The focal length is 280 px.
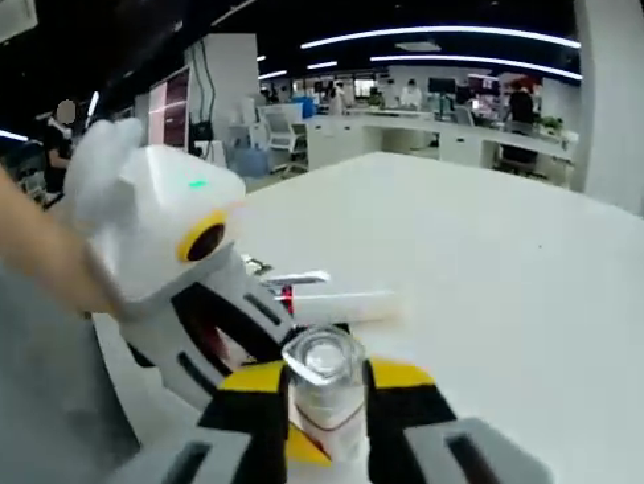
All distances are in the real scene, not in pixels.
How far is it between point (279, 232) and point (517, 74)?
19.900 feet

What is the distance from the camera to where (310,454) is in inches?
4.78

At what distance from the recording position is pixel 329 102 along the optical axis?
4.762 metres

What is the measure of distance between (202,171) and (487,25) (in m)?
5.036

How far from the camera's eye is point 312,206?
2.056 feet

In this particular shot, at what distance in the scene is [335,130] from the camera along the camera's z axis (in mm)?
2778

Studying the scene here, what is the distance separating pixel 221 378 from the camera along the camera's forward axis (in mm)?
123

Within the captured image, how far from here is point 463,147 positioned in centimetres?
197.8

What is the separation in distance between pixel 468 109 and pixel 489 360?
139.70 inches

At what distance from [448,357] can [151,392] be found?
306 mm

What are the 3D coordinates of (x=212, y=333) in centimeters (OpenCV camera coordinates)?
(-6.7, 5.6, 15.4)

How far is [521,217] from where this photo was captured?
0.516 metres

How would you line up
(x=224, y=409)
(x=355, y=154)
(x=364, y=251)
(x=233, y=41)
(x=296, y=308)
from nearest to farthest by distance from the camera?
(x=224, y=409), (x=296, y=308), (x=364, y=251), (x=355, y=154), (x=233, y=41)

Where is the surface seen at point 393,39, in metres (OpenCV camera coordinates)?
(1.432, -4.136, 4.408)

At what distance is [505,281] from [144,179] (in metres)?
0.419

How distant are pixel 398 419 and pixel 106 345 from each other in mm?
374

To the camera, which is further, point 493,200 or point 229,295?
point 493,200

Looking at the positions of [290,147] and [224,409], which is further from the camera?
[290,147]

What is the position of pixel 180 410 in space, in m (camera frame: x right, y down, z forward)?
(-0.133, 0.158, 0.200)

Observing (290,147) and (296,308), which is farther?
(290,147)

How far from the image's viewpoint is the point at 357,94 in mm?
5012

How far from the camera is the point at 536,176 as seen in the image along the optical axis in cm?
253.4

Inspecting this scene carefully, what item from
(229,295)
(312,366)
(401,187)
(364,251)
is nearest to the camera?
(312,366)
